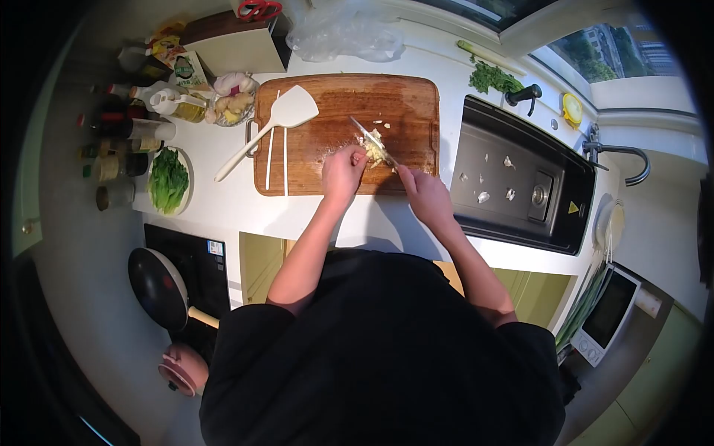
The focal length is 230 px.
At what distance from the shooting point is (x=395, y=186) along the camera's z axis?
1.730ft

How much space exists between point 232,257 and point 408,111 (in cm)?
66.9

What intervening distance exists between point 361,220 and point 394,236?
94mm

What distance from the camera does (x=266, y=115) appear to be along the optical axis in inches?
18.20

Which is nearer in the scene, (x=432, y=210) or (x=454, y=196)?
(x=432, y=210)

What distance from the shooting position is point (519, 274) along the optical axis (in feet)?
3.729

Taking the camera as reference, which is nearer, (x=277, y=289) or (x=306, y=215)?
(x=277, y=289)

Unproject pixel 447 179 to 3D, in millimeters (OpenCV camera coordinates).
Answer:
(220, -136, 550)

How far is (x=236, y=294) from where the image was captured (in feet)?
2.293

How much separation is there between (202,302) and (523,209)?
134.1 centimetres

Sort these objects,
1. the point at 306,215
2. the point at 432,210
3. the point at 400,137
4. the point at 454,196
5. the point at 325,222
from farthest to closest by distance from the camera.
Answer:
the point at 454,196, the point at 306,215, the point at 400,137, the point at 325,222, the point at 432,210

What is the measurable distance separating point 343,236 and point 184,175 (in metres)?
0.483

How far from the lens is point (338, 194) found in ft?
1.398

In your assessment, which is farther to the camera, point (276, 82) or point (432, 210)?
point (276, 82)

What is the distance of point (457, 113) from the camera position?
1.615 feet

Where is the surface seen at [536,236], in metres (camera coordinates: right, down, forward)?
(0.797, 0.019, 0.829)

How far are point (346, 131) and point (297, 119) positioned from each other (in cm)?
11.4

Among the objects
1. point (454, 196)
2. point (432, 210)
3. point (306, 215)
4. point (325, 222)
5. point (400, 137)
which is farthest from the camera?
point (454, 196)

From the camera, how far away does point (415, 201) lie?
1.293ft

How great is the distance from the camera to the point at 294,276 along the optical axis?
39.3 cm

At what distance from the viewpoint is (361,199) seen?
21.79 inches

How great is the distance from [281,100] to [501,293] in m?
0.605

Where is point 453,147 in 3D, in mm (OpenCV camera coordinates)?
(231, -215, 521)
